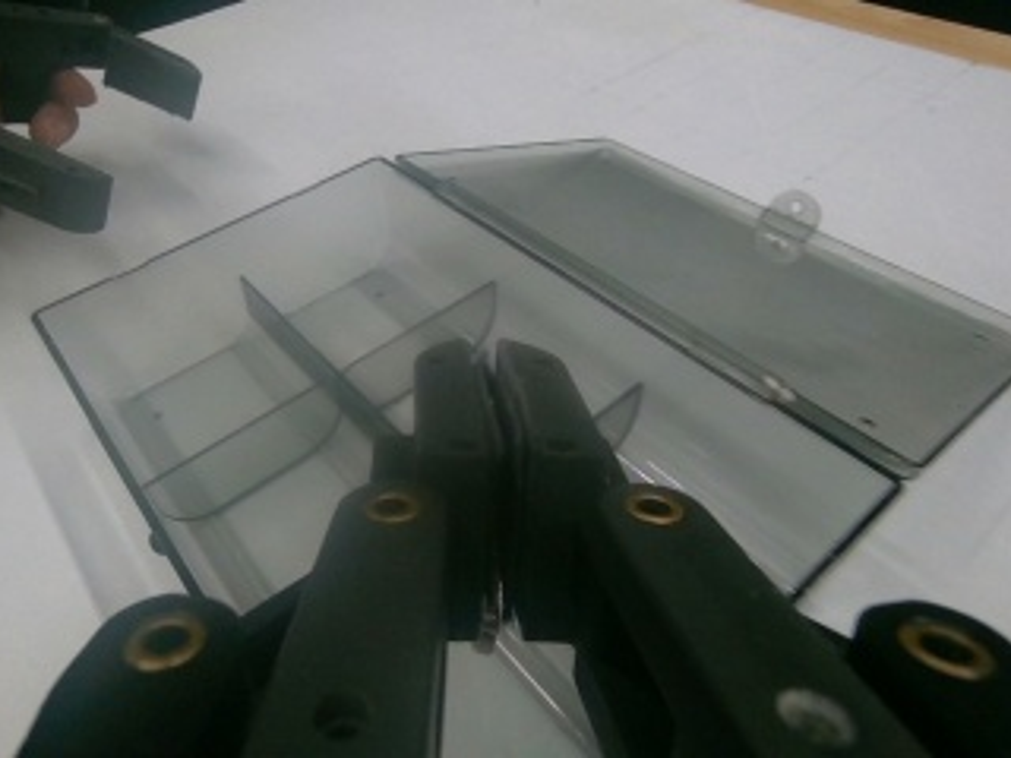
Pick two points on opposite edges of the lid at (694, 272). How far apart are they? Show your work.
Physical size ≈ 22.8 cm
Opposite edges: (440, 151), (982, 409)
Apparent size = √((982 − 440)² + (409 − 151)²) = 600 px
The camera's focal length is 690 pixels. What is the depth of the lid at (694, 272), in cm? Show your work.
Depth = focal length × physical size / apparent size = 690 × 22.8 / 600 = 26.2 cm
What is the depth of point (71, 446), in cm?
21.5
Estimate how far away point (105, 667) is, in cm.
5.5
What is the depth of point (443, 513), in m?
0.07
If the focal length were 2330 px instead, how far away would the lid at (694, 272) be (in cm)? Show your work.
Depth = focal length × physical size / apparent size = 2330 × 22.8 / 600 = 88.5 cm
